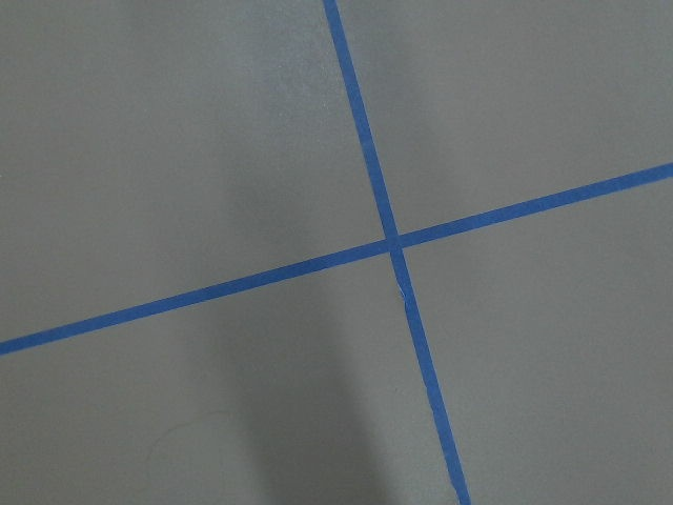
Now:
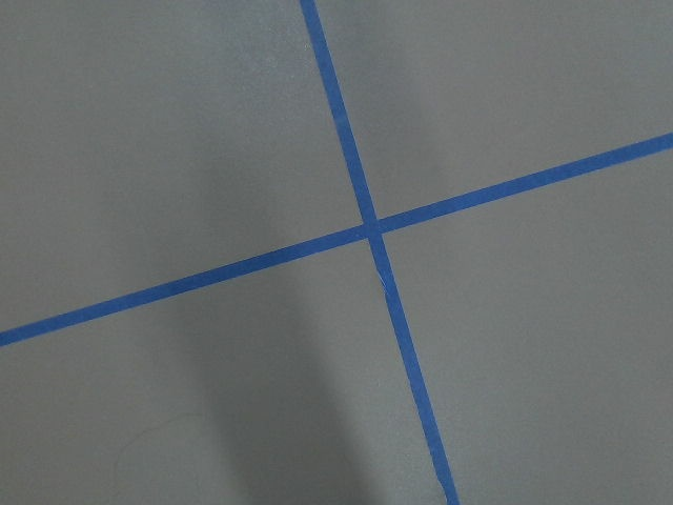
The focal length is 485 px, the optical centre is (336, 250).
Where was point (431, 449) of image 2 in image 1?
[445, 454]
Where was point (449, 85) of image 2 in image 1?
[467, 115]
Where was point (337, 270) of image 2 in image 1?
[360, 281]
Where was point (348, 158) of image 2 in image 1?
[373, 179]
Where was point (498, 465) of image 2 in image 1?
[510, 472]
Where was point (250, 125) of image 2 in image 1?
[285, 148]
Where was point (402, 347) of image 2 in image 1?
[419, 355]
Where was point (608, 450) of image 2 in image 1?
[617, 462]
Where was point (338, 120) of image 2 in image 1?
[364, 144]
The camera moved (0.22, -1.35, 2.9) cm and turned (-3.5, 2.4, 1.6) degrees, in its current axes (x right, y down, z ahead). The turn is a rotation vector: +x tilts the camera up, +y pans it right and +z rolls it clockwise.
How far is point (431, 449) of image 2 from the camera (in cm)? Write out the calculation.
In image 1: (445, 454)
Lens distortion: small
Corrected for the turn = (445, 454) rotated by (3.5, -2.4, -1.6) degrees = (427, 416)
Parallax in y = 416 - 449 = -33 px
Pixels from centre = 416 - 250 = 166 px
Depth = (focal length · move down - pixels from centre · move ahead) / parallax = (485 · (-1.35) - 166 · 2.9) / (-33) = (-654.75 - 481.4) / (-33) = -1136.15 / (-33) = 34.4 cm
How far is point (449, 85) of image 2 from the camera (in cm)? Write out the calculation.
In image 1: (467, 115)
Lens distortion: small
Corrected for the turn = (467, 115) rotated by (3.5, -2.4, -1.6) degrees = (443, 81)
Parallax in x = 443 - 449 = -6 px, too small to triangulate
Estimated depth ≈ 33.2 cm
